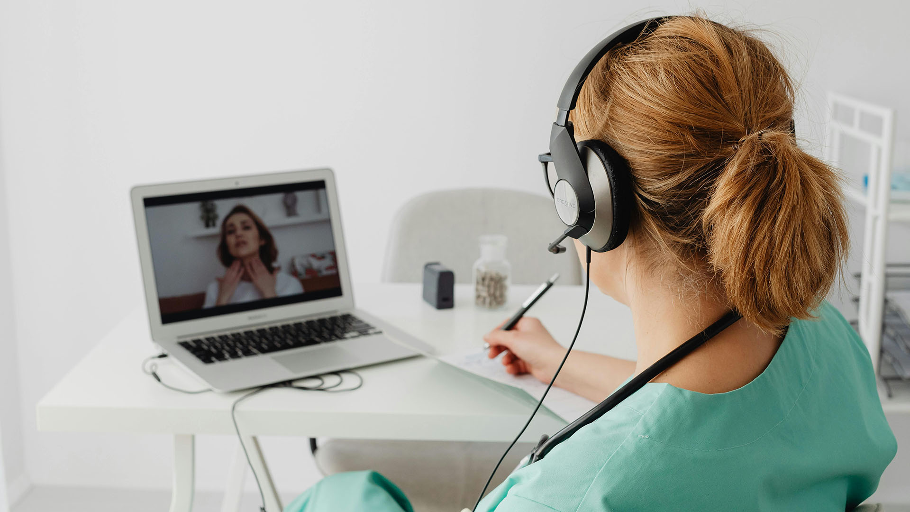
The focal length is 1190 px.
The actual distance between the surface at x=197, y=335 and the laptop at x=254, y=280 is close to 0.1 m.
From where the picture was taken, the laptop at x=254, y=280 is about 1.6 m away.
Going straight from the notepad on desk at x=523, y=384 to the black stethoscope tube at x=633, y=384 covers 0.4 m.
The segment joining the surface at x=644, y=168 and the laptop keyboard at x=277, y=338 has a length of 0.7 m.
The distance between the lens and the black stethoscope tube at x=633, y=384 is 1.0 m.
